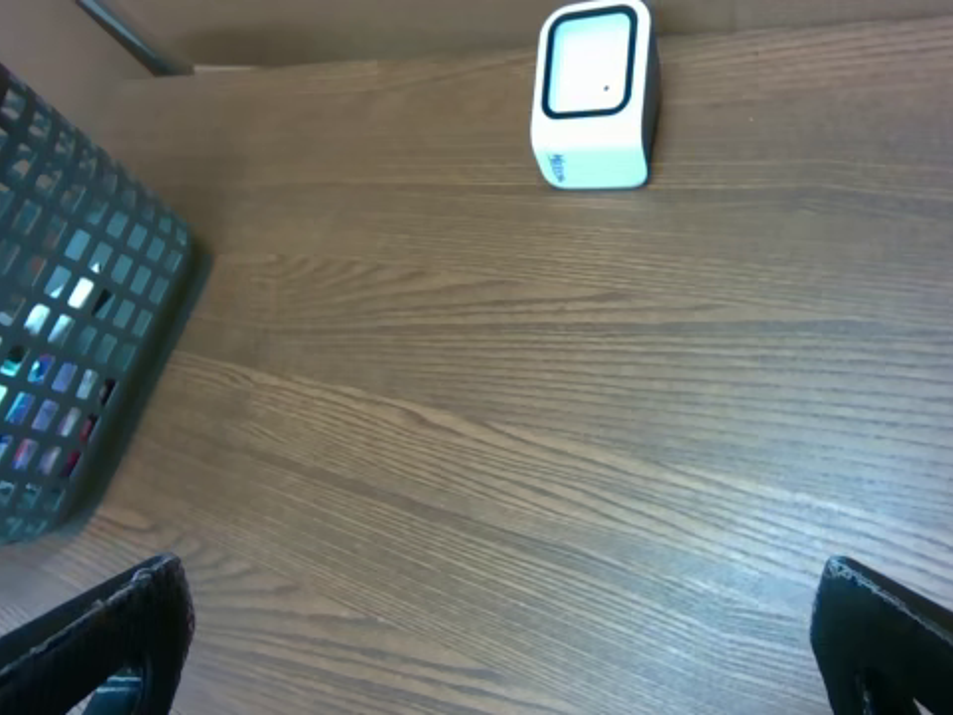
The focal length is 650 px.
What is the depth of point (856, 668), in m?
0.08
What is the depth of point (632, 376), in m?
0.47
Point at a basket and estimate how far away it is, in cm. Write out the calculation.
Pixel: (34, 257)
Edge pixels: (33, 92), (33, 537)
Size in pixels = 537 - 92 = 445 px
True size ≈ 38.0 cm
Depth = focal length · true size / size in pixels = 650 · 38.0 / 445 = 55.5 cm
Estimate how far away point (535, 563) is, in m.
0.44
